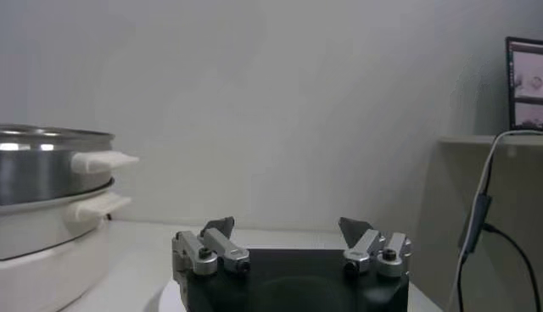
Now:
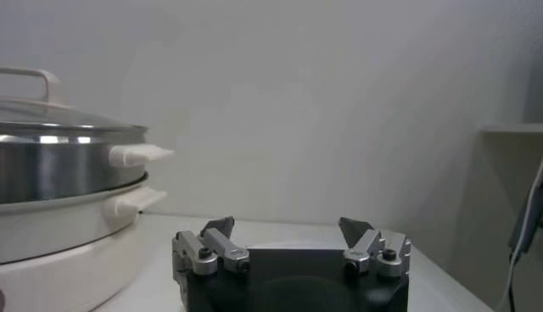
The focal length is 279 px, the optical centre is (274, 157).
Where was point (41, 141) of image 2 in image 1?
[1, 148]
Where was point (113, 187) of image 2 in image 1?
[75, 193]
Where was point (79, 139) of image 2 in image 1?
[41, 146]
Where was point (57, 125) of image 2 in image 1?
[18, 132]
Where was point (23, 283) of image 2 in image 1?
out of view
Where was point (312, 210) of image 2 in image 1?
[281, 216]
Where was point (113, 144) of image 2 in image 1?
[76, 151]
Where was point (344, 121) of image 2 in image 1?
[312, 131]
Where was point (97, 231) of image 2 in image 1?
[58, 237]
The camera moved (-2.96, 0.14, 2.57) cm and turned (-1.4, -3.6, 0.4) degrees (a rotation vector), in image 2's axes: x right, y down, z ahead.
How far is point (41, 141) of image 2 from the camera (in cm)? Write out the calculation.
In image 1: (1, 148)
Lens distortion: small
Without the rotation = (1, 148) rotated by (1.4, 3.6, -0.4) degrees = (33, 144)
Disparity in x = 33 - 41 = -8 px, too small to triangulate
Estimated depth ~ 25.9 cm
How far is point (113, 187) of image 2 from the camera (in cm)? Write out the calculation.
In image 1: (75, 193)
Lens distortion: small
Without the rotation = (75, 193) rotated by (1.4, 3.6, -0.4) degrees = (101, 186)
Disparity in x = 101 - 113 = -12 px
Pixels from centre = 101 - 274 = -173 px
Depth = (focal length * move right - pixels from centre * move ahead) / disparity = (279 * (-2.96) - (-173) * 2.57) / (-12) = (-825.84 - (-444.61)) / (-12) = -381.23 / (-12) = 31.8 cm
